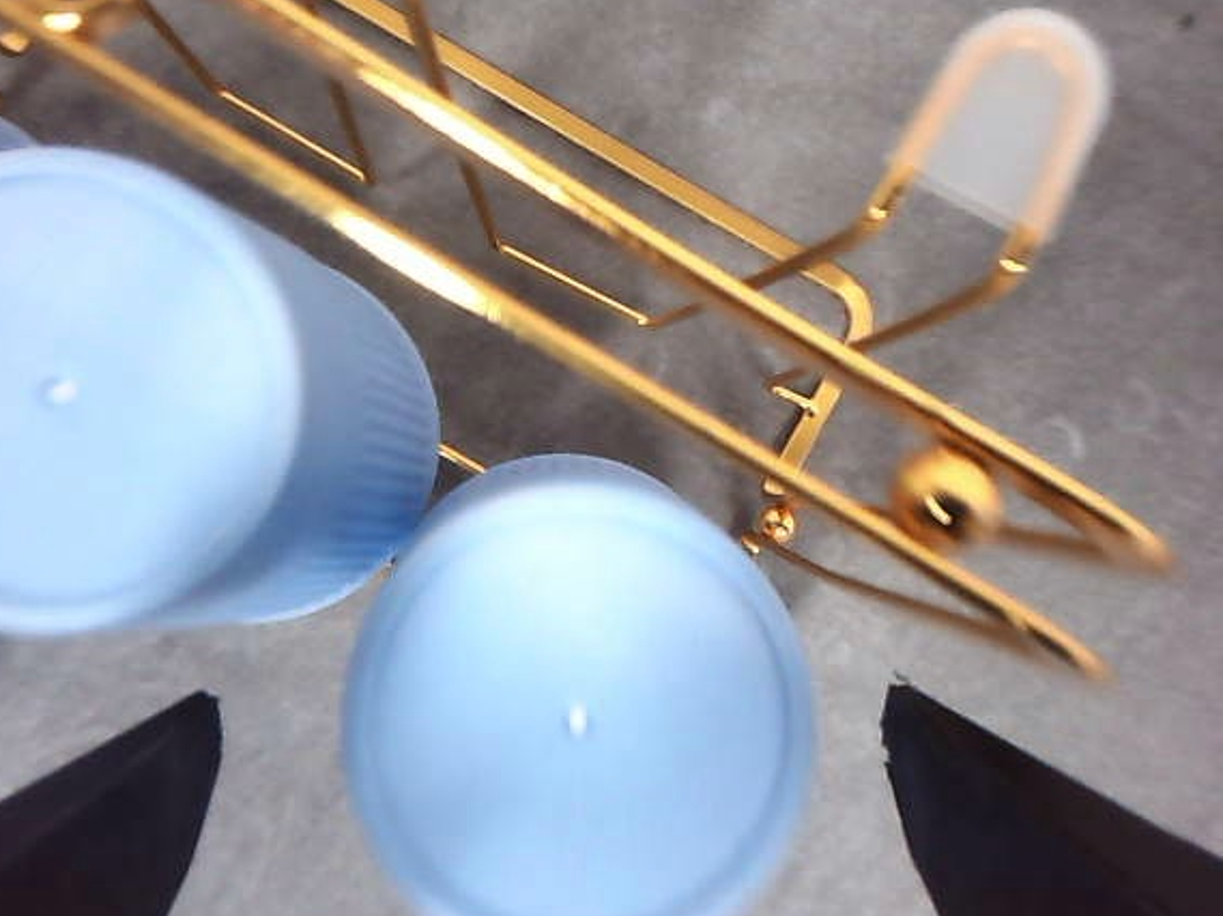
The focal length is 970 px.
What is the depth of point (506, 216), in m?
0.25
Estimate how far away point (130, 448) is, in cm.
11.3
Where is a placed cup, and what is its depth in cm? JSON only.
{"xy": [581, 695], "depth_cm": 11.3}
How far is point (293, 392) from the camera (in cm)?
11.4
